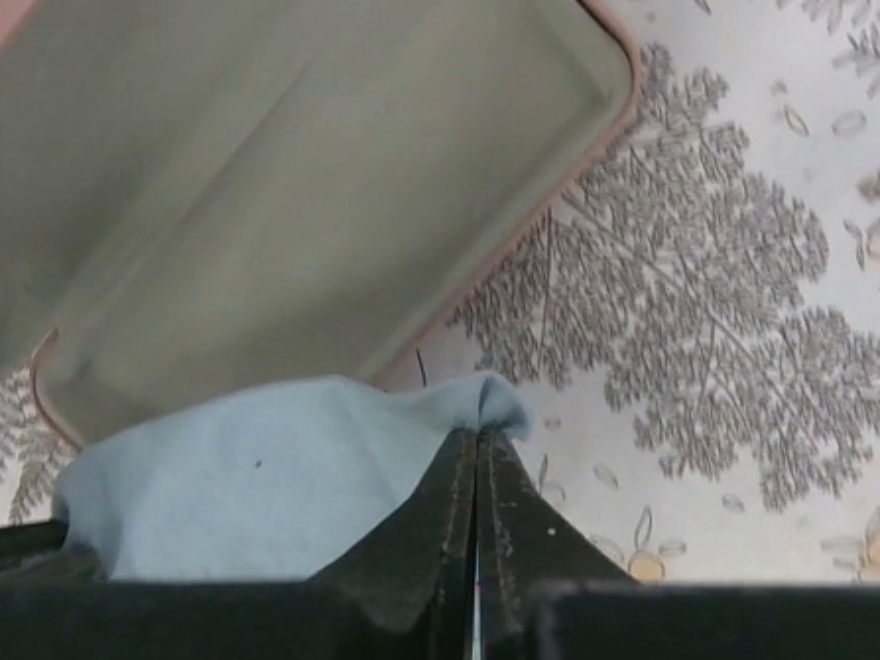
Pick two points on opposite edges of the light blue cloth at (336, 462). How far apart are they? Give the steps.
True span ≈ 9.1 cm
Edge pixels: (88, 545), (520, 401)
Span in pixels = sqrt((520 - 88)^2 + (545 - 401)^2) = 455 px
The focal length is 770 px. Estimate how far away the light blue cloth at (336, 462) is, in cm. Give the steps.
Distance = focal length * true span / span in pixels = 770 * 9.1 / 455 = 15.4 cm
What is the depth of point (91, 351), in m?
0.20
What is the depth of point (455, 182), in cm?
18.9
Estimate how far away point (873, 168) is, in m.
0.18
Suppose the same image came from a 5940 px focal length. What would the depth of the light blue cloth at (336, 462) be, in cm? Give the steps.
Distance = focal length * true span / span in pixels = 5940 * 9.1 / 455 = 118.8 cm
